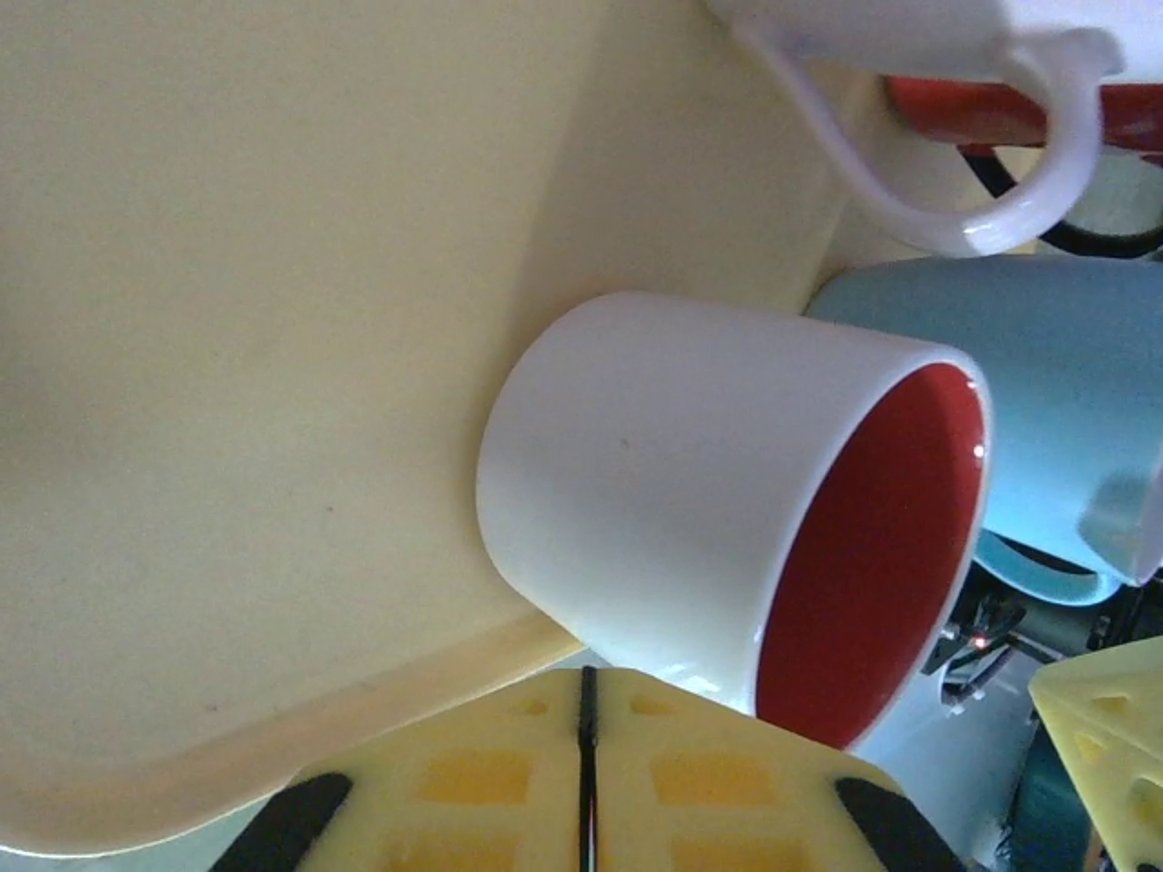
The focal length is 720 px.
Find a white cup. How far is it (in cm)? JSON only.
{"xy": [687, 455], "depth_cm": 11.7}
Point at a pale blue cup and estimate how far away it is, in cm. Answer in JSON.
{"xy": [1063, 331], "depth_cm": 17.1}
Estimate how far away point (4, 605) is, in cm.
10.8
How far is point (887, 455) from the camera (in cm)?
16.0
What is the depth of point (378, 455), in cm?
14.5
